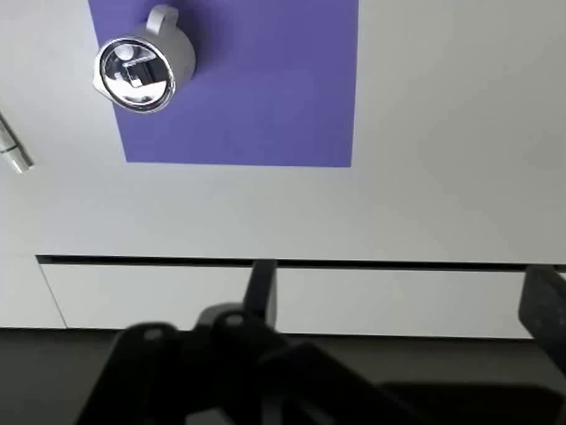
How long is the cup near <182, 57>, as best you can tell, in millimetres? Leave out the unit. 120
What is the distance between the camera and the cup near <182, 57>, in millimetres? Leave out the unit. 531
